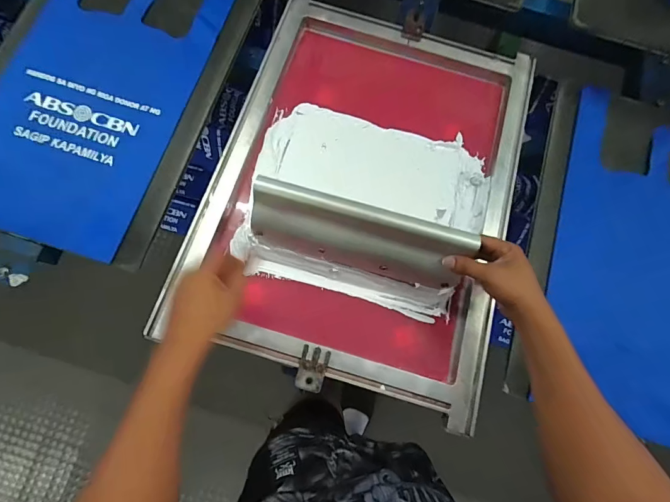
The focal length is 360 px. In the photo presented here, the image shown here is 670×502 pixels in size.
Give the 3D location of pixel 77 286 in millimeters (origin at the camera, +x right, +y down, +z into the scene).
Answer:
(-1000, 139, 1364)

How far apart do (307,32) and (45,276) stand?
132.8cm

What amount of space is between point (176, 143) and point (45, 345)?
1261 mm

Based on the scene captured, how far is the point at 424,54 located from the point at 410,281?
434mm

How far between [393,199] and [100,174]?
1.656 feet

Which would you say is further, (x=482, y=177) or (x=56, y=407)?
(x=56, y=407)

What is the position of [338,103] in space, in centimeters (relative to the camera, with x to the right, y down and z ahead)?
(0.7, -27.7, 66.5)

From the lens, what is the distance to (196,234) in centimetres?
54.5

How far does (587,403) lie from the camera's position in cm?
37.4

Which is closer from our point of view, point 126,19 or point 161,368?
point 161,368

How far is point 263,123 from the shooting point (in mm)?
604

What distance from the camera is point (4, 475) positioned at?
1.228 meters

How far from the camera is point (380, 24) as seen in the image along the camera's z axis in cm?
65.8

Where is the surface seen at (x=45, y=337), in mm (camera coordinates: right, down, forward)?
(-1121, 337, 1363)

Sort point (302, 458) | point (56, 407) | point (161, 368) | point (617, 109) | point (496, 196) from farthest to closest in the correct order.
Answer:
point (56, 407) > point (617, 109) > point (496, 196) > point (302, 458) > point (161, 368)

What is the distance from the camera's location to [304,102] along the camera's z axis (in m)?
0.647

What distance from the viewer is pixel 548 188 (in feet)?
2.059

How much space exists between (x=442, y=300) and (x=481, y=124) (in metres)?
0.329

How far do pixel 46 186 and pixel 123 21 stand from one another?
1.130 feet

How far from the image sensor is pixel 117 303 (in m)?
1.438

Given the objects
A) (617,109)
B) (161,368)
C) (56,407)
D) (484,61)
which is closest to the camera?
(161,368)

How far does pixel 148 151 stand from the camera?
61.2 centimetres

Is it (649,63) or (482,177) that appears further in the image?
(649,63)
